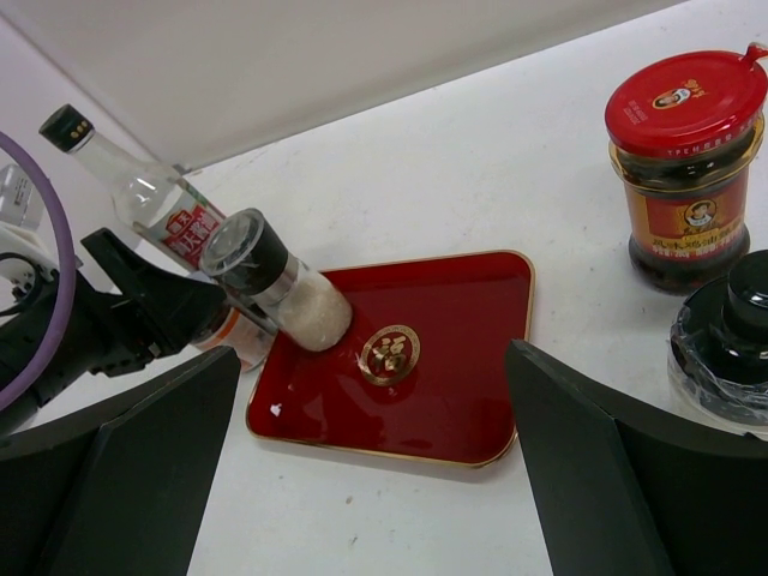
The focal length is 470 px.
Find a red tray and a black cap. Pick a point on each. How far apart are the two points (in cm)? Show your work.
Red tray: pixel (412, 384), depth ≈ 36.5 cm
Black cap: pixel (67, 126), depth ≈ 34.6 cm
Gap in the image plane ≈ 32.2 cm
Depth gap = 36.5 − 34.6 = 1.9 cm
Total distance = √(gap in the image plane² + depth gap²) = √(32.2² + 1.9²) = 32.3 cm
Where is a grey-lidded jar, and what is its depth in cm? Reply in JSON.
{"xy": [246, 257], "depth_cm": 33.6}
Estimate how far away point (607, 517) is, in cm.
8.1
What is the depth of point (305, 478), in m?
0.368
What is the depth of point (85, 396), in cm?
59.5
